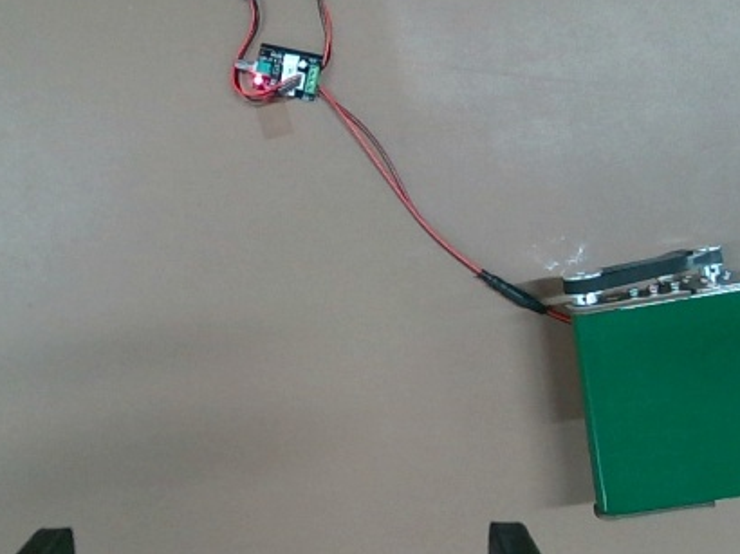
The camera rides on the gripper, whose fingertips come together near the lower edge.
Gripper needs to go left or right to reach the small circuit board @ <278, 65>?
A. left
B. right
A.
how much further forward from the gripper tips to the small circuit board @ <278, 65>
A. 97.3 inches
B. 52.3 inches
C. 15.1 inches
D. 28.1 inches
C.
